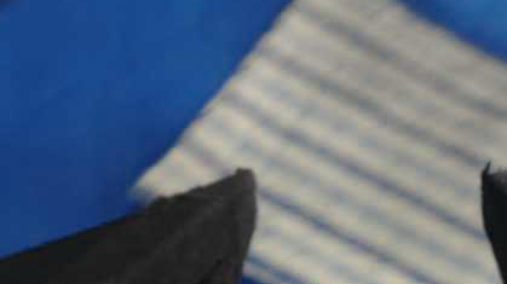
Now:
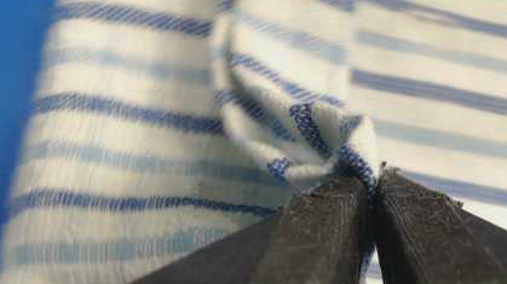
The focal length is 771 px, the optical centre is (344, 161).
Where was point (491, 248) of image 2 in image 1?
on the gripper
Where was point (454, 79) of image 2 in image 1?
out of view
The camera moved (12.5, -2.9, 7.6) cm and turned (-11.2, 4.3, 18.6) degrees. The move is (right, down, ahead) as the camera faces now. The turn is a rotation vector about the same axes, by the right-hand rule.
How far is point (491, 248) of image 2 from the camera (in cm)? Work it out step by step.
In image 1: it moves with the camera, so can't triangulate
Estimated depth ~ 9.7 cm
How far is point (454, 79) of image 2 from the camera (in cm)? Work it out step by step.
In image 1: out of view, so can't triangulate
Estimated depth ~ 22.7 cm
